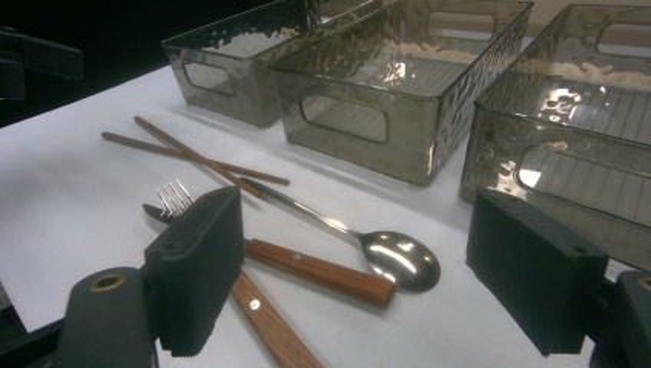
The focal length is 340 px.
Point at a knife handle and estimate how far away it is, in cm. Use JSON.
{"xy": [290, 351], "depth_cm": 16.5}
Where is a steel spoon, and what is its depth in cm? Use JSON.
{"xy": [401, 258], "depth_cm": 21.1}
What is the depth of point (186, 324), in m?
0.067
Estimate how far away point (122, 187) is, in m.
0.303
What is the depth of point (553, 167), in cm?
23.9
